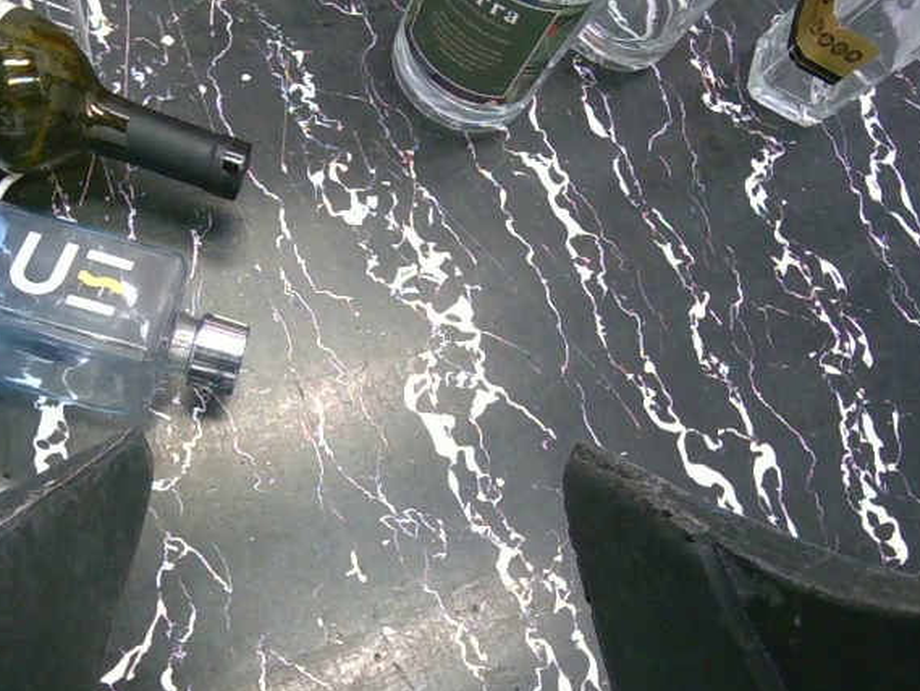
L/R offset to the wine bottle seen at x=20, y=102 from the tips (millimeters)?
left 149 millimeters
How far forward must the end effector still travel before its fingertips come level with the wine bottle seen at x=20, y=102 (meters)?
roughly 0.205 meters
